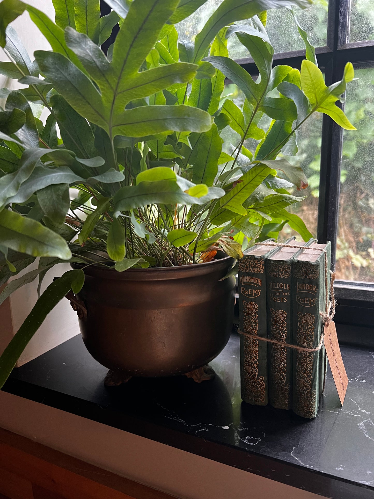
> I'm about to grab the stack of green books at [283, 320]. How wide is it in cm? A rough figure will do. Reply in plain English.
The real width of the stack of green books at [283, 320] is roughly 8cm.
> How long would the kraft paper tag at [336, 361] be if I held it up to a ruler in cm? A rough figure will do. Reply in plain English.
Measured end to end, the kraft paper tag at [336, 361] is approximately 8cm.
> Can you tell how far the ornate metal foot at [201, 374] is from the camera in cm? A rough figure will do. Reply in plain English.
The ornate metal foot at [201, 374] has a depth from the camera of 60cm.
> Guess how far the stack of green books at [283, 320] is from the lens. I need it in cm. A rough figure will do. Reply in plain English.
The range from the camera to the stack of green books at [283, 320] is 52cm.
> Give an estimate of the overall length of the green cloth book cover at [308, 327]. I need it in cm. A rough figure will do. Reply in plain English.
The actual length of the green cloth book cover at [308, 327] is close to 16cm.
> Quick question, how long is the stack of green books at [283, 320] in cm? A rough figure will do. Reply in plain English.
End to end, the stack of green books at [283, 320] spans about 16cm.
